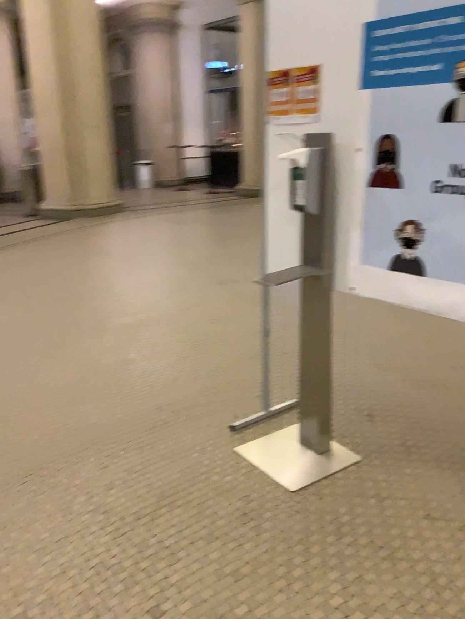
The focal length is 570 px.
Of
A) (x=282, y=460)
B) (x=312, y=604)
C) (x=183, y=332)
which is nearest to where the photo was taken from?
(x=312, y=604)

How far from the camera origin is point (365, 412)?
284 cm

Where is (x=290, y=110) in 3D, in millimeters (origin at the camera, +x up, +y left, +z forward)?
(795, -232, 2262)

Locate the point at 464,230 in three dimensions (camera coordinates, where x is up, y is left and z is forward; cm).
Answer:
(25, -74, 181)

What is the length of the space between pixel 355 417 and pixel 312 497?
2.27ft

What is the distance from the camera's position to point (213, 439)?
264 cm

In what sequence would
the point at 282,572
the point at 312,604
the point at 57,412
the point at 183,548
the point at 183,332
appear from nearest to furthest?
the point at 312,604, the point at 282,572, the point at 183,548, the point at 57,412, the point at 183,332

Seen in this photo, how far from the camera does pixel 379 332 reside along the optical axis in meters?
3.97

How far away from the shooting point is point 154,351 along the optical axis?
3714mm

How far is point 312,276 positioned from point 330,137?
53 centimetres

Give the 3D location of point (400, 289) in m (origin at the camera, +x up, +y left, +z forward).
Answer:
(0.07, -0.60, 2.02)

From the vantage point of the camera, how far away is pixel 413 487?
7.36ft

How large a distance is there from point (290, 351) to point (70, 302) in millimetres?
2095

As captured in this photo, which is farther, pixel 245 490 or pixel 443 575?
pixel 245 490

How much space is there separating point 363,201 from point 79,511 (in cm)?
157

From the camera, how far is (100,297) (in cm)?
492

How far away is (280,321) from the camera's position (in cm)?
427

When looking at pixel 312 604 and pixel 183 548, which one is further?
pixel 183 548

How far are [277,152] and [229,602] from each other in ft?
5.54

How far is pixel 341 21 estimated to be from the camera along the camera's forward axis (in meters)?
2.01

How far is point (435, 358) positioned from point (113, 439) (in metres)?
2.01

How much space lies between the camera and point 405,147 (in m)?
1.90
